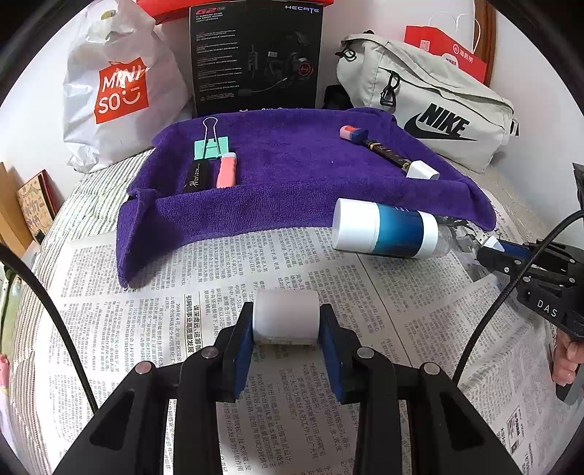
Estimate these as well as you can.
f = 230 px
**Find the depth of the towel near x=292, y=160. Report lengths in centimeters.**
I'd estimate 23.3 centimeters.

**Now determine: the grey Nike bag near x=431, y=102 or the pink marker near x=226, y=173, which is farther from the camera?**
It would be the grey Nike bag.

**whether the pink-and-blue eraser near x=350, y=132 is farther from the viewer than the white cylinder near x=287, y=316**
Yes

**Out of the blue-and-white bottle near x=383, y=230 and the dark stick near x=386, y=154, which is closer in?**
The blue-and-white bottle, it seems.

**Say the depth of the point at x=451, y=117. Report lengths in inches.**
Approximately 9.7 inches.

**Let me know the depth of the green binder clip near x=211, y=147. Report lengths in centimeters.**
23.0 centimeters or so.

